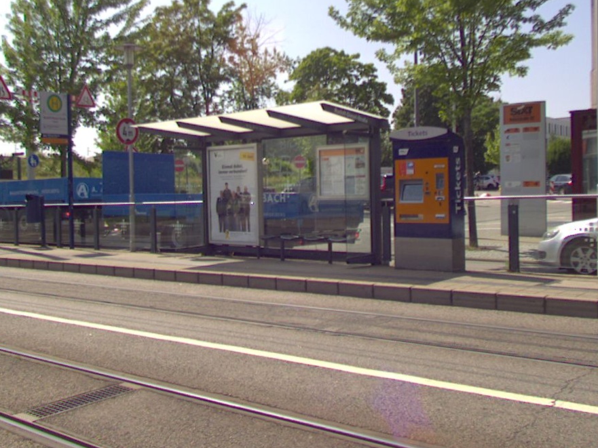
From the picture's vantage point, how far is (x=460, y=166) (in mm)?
9725

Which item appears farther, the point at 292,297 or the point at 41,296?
the point at 41,296

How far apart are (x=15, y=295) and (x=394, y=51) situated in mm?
10331

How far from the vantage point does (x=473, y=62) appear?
15542mm

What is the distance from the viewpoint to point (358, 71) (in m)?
57.1

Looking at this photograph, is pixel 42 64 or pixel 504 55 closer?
pixel 504 55

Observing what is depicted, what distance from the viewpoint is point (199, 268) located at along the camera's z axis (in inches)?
394

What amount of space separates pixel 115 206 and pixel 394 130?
29.8 ft

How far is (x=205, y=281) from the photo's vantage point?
9.87 metres

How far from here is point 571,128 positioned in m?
18.4

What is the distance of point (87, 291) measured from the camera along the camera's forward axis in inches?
370

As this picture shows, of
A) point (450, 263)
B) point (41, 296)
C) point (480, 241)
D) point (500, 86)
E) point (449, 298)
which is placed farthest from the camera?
point (500, 86)

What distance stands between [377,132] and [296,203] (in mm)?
3100

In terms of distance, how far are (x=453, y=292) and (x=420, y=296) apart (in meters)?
0.39

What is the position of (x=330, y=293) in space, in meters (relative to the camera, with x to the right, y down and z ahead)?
(0.38, 0.83, 8.48)

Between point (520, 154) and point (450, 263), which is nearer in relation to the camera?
point (450, 263)

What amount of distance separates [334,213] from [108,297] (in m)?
6.73

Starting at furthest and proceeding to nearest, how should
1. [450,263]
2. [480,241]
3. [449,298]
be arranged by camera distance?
[480,241] > [450,263] > [449,298]

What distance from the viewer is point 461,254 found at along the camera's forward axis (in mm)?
9883

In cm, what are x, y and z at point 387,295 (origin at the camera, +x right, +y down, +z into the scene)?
(103, 81, 810)

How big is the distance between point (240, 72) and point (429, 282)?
44468mm

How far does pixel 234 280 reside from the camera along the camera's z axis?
9655 millimetres

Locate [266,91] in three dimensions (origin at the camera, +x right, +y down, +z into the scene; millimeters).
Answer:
(-2693, -10594, 54987)
